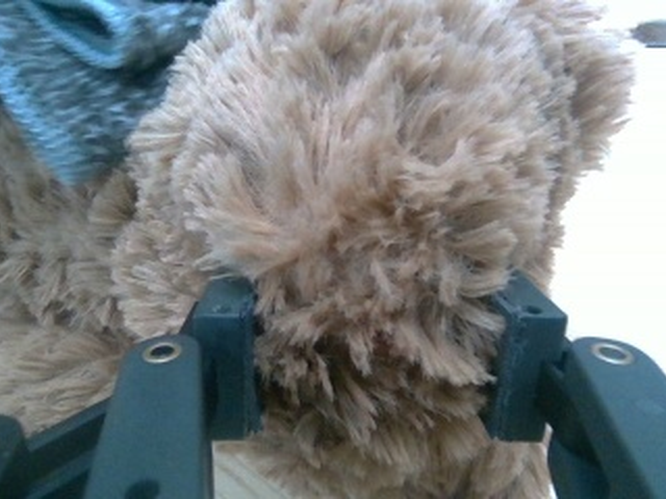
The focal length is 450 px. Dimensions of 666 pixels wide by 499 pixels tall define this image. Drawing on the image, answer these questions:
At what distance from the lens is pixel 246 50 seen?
0.267 ft

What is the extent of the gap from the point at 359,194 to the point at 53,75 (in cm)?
10.9

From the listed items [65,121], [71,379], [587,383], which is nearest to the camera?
[587,383]

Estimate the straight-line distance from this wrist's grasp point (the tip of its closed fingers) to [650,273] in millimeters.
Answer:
119

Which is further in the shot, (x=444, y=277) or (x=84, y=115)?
(x=84, y=115)

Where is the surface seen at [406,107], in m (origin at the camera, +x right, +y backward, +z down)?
(0.012, -0.075, -0.024)

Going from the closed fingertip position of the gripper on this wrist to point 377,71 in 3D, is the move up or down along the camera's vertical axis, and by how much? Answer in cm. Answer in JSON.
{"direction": "up", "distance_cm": 3.6}

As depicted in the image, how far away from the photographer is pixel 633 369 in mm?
65

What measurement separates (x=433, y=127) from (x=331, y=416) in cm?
5.2

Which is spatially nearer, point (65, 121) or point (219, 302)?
point (219, 302)

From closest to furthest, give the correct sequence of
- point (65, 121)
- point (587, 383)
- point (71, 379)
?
point (587, 383)
point (65, 121)
point (71, 379)

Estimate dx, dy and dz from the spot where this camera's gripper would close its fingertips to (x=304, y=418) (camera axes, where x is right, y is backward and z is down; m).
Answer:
(-0.010, 0.033, 0.024)

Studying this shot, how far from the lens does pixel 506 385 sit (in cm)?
7.5

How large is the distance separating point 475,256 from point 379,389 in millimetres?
28

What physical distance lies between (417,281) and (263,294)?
2.5 cm

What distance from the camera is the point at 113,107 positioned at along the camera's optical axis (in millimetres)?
124

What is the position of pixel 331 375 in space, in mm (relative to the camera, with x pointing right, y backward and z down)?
(0, -77, 21)

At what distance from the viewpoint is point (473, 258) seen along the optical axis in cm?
7.6

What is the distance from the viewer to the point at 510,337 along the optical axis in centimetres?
7.3

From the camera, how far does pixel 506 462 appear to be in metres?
0.089

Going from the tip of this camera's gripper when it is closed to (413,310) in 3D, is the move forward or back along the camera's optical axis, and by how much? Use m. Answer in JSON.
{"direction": "back", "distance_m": 0.038}

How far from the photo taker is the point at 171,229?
9.0 cm

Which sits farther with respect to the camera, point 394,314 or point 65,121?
point 65,121

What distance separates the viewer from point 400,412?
7.9 cm

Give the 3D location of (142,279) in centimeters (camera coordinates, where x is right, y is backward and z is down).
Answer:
(-4.1, -9.6, 0.6)

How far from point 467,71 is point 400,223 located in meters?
0.028

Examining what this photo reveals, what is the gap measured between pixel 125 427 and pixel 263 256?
3.2cm
